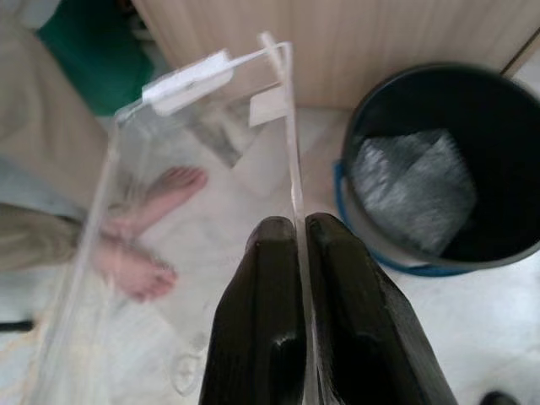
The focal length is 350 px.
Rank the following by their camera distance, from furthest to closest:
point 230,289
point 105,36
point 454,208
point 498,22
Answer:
1. point 105,36
2. point 454,208
3. point 498,22
4. point 230,289

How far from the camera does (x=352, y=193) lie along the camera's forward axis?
1.463 ft

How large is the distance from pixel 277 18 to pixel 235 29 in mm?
74

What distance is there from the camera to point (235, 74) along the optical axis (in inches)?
6.34

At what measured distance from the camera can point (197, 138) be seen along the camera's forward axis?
0.174 m

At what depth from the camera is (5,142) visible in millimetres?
387

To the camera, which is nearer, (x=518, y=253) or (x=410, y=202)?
(x=518, y=253)

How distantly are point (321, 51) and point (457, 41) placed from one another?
0.198 meters

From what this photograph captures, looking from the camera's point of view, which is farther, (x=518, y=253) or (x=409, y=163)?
(x=409, y=163)

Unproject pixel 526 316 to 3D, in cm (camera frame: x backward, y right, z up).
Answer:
(-61.4, 45.7, -21.1)

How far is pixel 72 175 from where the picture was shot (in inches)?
18.87

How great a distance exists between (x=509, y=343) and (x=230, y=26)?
2.372 ft

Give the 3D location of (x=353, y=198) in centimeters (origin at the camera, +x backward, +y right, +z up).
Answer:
(-44.9, 10.4, 0.2)

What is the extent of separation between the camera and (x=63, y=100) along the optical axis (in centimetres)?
40.1

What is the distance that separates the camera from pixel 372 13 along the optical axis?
0.465 metres

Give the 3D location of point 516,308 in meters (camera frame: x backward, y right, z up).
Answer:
(-0.619, 0.443, -0.198)

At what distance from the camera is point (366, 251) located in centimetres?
7.3

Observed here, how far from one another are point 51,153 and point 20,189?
46.6 centimetres

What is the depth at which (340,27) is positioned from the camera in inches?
19.61

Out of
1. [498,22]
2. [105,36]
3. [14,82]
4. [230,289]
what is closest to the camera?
[230,289]

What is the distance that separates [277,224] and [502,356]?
716mm

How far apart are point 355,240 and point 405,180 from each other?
21.98 inches

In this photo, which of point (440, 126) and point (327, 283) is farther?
point (440, 126)
